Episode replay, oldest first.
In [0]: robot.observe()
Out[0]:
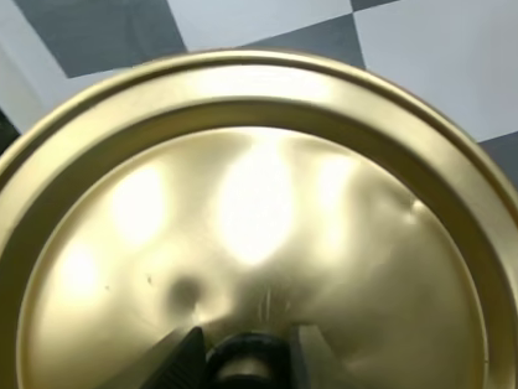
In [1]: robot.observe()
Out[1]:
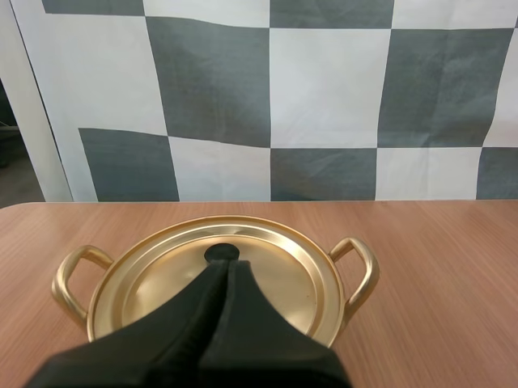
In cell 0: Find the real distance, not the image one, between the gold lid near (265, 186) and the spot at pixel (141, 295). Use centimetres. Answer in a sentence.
The distance from the gold lid near (265, 186) to the spot at pixel (141, 295) is 4.9 centimetres.

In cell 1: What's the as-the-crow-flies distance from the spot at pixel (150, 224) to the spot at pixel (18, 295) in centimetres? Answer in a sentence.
The real-world distance between the spot at pixel (150, 224) and the spot at pixel (18, 295) is approximately 15.2 centimetres.

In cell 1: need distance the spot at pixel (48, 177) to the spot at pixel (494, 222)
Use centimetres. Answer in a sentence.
The distance separating the spot at pixel (48, 177) and the spot at pixel (494, 222) is roughly 68.3 centimetres.

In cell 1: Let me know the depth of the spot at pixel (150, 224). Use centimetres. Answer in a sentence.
The image puts the spot at pixel (150, 224) at a depth of 41.4 centimetres.

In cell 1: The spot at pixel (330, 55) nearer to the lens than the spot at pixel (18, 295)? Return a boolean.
False

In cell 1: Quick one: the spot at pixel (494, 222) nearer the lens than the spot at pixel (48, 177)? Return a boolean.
True

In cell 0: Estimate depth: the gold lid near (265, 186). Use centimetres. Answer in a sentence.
The camera sees the gold lid near (265, 186) at a depth of 14.2 centimetres.

